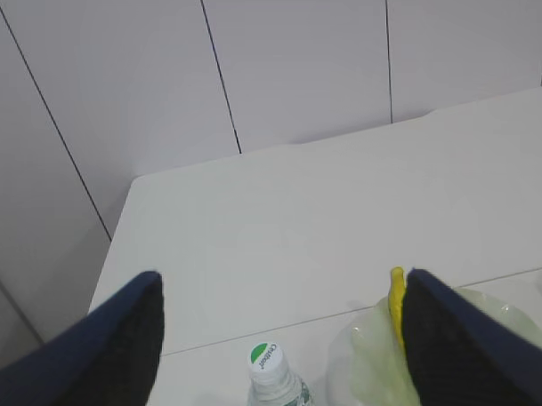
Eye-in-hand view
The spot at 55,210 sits 1142 mm from the camera.
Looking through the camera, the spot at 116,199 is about 1144 mm away.
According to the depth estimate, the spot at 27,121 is 1006 mm from the camera.
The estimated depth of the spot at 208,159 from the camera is 1112 mm.
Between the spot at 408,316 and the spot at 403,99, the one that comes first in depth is the spot at 408,316.
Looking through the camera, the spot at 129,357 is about 99 mm away.
